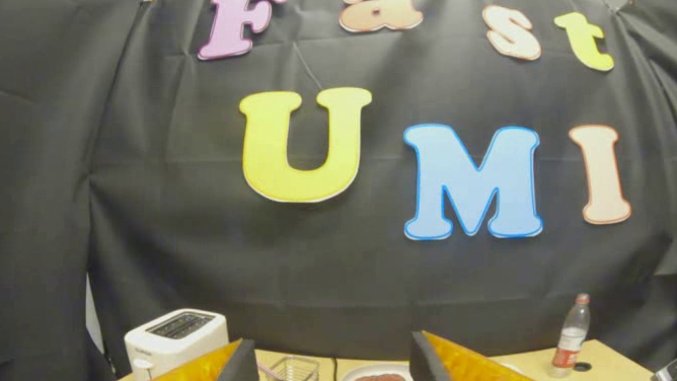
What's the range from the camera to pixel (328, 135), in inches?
~33.3in.
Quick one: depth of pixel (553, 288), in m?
~0.715m.
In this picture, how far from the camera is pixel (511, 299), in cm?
~72.9cm.
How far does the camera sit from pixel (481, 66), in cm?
~83.5cm.
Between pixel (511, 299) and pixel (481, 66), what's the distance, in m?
~0.752m.
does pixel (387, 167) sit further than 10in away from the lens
Yes.
